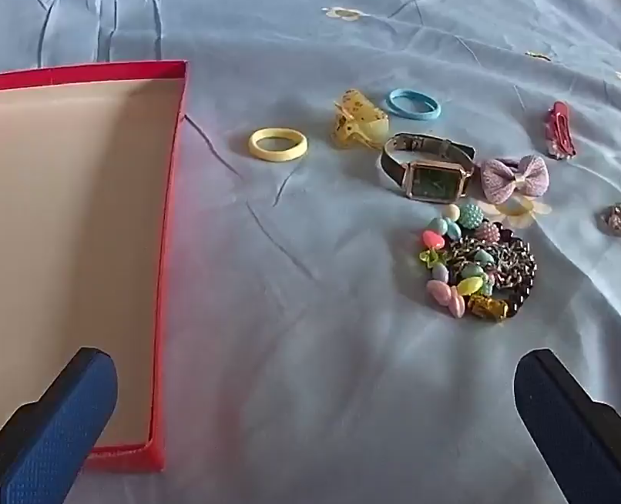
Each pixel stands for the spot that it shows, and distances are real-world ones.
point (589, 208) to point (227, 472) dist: 254mm.
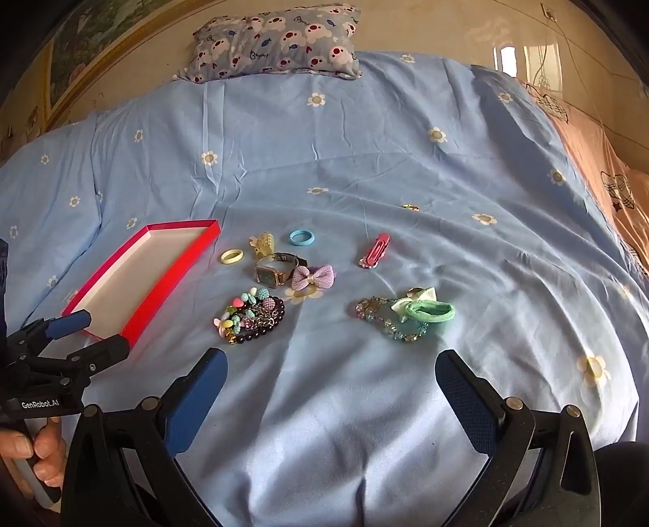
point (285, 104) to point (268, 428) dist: 722mm.
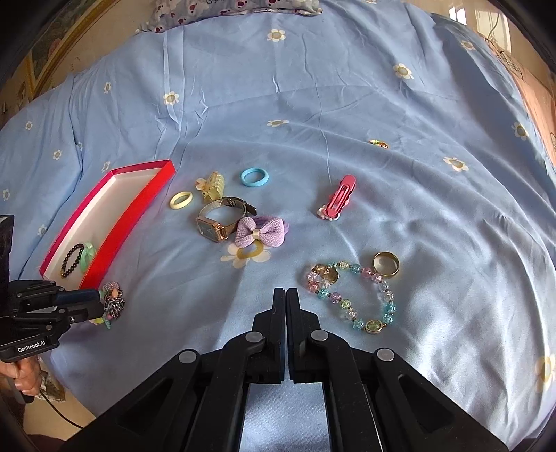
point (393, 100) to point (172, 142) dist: 539mm.
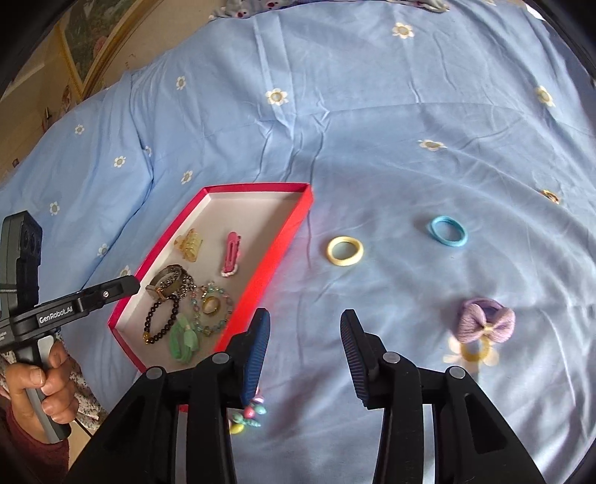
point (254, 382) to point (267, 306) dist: 140mm.
